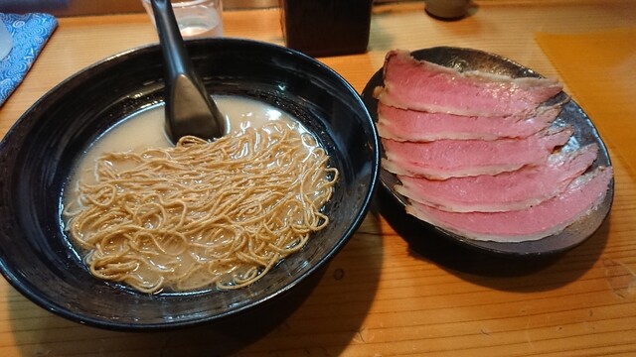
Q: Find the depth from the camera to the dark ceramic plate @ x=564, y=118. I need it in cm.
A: ~41.9 cm
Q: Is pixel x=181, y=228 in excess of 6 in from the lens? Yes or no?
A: yes
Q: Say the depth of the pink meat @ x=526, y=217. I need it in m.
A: ~0.361 m
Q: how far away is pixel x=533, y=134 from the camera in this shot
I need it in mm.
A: ~407 mm
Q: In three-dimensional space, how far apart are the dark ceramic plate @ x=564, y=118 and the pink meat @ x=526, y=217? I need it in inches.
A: ~3.7 in
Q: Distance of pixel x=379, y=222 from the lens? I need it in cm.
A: ~37.9 cm
